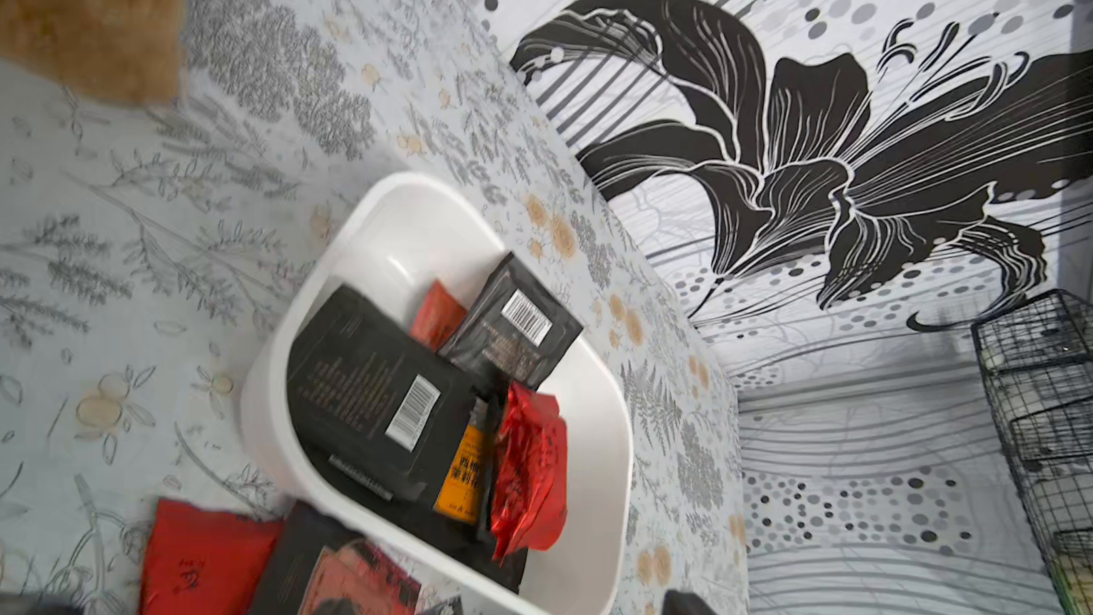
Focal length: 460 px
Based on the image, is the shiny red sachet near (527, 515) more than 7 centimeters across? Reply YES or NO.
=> NO
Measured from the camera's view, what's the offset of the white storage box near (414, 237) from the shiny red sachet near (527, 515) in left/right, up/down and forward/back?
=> 6.3 centimeters to the left / 14.3 centimeters up / 1.4 centimeters forward
